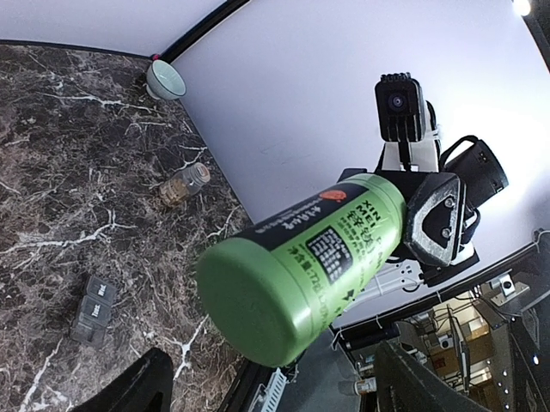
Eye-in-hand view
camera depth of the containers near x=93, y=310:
11.5 in
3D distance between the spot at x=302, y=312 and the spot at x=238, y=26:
32.5 in
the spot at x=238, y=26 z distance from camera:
27.9 in
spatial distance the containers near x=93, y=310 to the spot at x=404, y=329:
33.9 in
